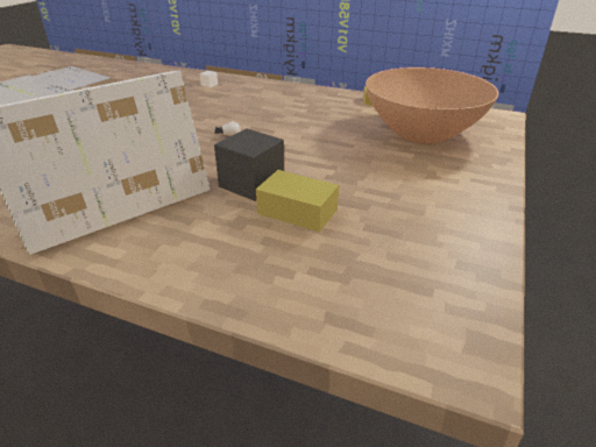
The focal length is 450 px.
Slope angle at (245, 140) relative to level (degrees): 0°
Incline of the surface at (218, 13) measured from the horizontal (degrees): 90°
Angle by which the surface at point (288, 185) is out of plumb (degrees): 90°
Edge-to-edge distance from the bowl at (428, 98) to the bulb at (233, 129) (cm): 17.2cm
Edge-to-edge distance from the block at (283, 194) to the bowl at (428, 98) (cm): 15.2cm
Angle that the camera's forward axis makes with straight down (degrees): 55°
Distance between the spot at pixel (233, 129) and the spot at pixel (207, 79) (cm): 22.2cm
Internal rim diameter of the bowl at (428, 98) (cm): 16.1cm
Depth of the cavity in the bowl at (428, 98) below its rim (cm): 5.9cm
